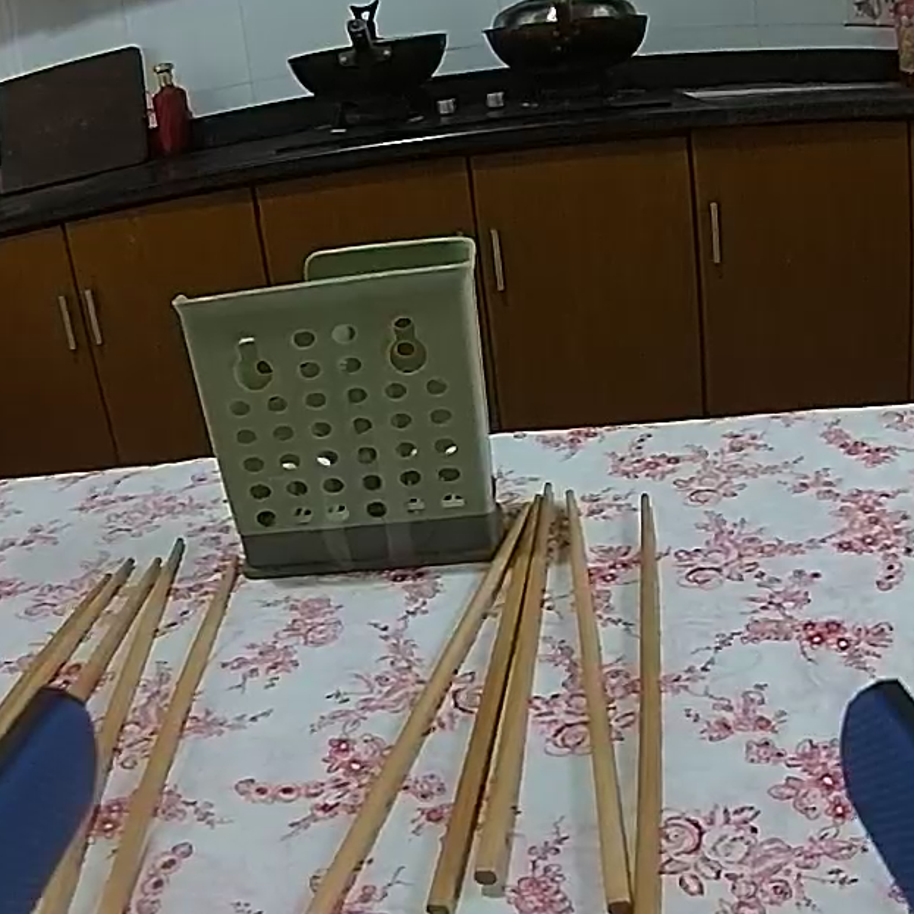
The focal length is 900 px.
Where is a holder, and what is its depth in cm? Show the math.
Position in the image: (345, 405)
Edge pixels: (321, 252), (357, 571)
Apparent size = sqrt((357 - 321)^2 + (571 - 252)^2) = 321 px
Real size: about 15.6 cm
Depth = focal length * real size / apparent size = 900 * 15.6 / 321 = 43.7 cm
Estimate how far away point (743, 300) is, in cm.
154.7
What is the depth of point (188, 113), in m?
1.935
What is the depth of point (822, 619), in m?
0.344
